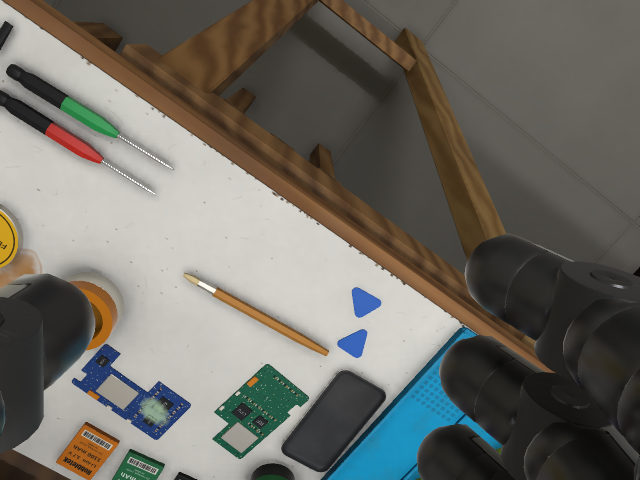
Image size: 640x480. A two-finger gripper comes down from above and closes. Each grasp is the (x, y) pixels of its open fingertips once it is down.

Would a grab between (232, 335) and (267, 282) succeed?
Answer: Yes

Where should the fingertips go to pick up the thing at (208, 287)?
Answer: [[253, 335], [280, 301]]

